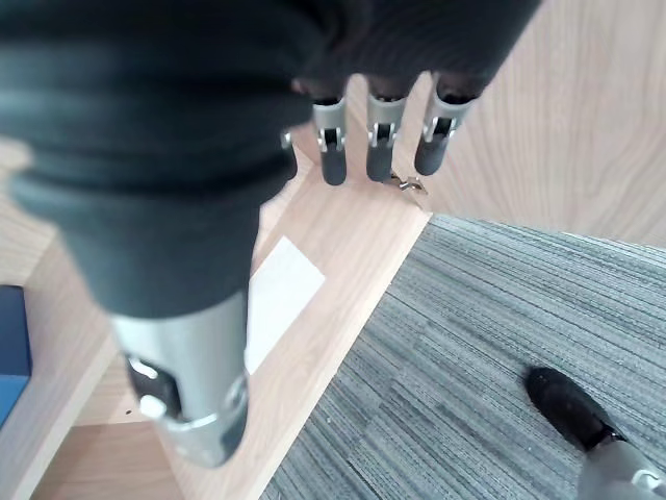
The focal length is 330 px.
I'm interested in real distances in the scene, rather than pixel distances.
The vector from the spot at pixel (325, 457) to the spot at pixel (598, 316) has a length of fifty-two centimetres.
Between the spot at pixel (571, 353) and the spot at pixel (126, 76), the more distant from the lens is the spot at pixel (571, 353).
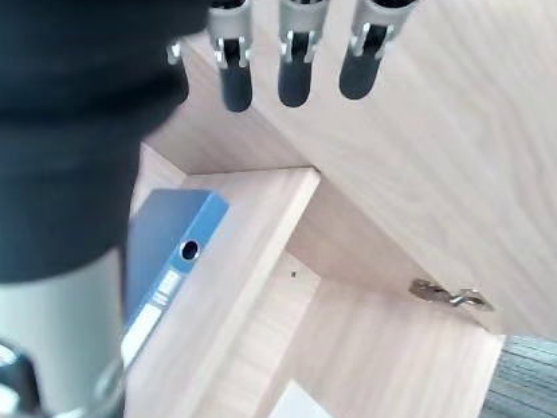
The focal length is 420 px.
The vector from the spot at pixel (403, 86) to the spot at pixel (153, 172) has a length of forty centimetres.
Between the spot at pixel (220, 151) and the spot at pixel (375, 47), the more distant from the lens is the spot at pixel (220, 151).
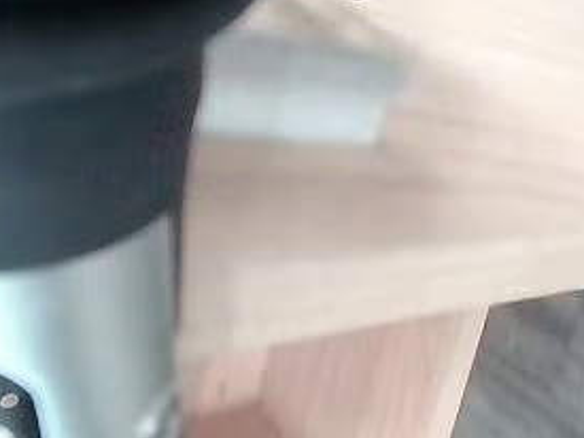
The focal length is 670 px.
The vector from the spot at pixel (272, 228) to the spot at pixel (357, 35) has a length of ten centimetres.
Between the spot at pixel (272, 228) and the spot at pixel (124, 239), the more distant from the lens is the spot at pixel (272, 228).
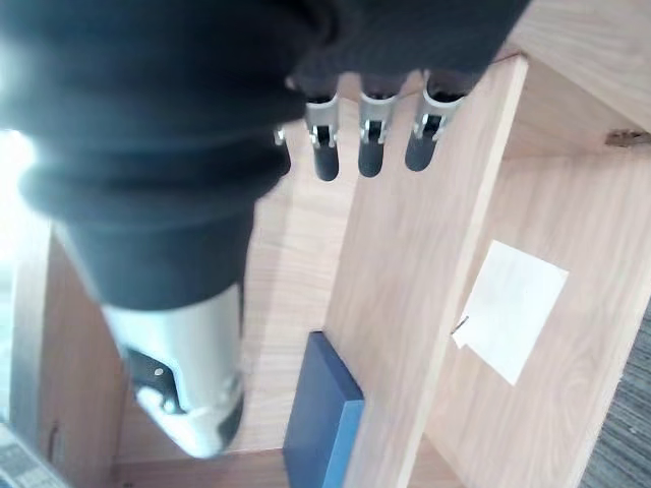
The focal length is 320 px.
The vector from the spot at pixel (615, 242) to the spot at pixel (283, 404) has a length of fifty-six centimetres.
Between the spot at pixel (236, 360) and the spot at pixel (283, 404), the more distant from the lens is the spot at pixel (283, 404).
